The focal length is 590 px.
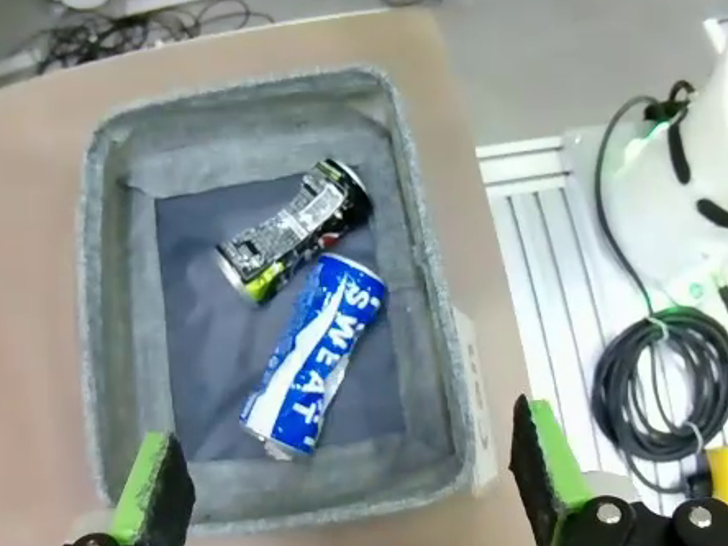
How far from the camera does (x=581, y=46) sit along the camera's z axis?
4.935 feet

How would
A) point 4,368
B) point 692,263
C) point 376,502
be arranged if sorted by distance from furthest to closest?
point 692,263 → point 4,368 → point 376,502

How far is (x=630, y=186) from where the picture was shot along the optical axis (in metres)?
0.529

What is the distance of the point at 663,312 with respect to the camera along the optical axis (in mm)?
533

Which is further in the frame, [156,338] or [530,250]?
[530,250]

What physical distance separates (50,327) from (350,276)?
0.803 ft

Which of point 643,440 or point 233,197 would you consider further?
point 643,440

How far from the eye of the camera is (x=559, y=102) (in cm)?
144.8

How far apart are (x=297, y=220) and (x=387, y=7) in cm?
134.9

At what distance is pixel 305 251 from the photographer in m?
0.406

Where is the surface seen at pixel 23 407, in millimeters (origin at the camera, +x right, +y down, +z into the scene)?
(-263, 105, 402)

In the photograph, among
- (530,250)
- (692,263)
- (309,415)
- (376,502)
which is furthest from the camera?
(530,250)

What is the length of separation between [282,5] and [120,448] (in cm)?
150.1

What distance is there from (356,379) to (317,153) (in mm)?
172

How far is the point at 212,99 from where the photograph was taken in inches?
15.62

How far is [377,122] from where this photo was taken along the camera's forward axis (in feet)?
1.414

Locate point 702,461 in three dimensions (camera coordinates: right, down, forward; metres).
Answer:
(0.343, 0.187, 0.511)

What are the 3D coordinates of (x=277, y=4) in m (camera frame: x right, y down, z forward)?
(-0.236, -0.770, 1.571)

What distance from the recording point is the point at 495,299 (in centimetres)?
43.1

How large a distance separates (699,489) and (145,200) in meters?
0.568

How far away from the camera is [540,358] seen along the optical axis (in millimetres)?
556

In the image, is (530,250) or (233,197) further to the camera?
(530,250)

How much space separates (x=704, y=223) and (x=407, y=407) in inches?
11.54
